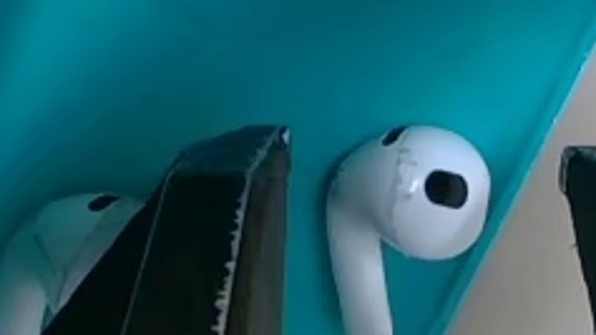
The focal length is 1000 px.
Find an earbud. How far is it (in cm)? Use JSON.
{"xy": [413, 187], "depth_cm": 10.9}
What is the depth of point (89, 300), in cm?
7.2
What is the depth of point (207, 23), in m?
0.112
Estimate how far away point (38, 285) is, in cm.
11.0
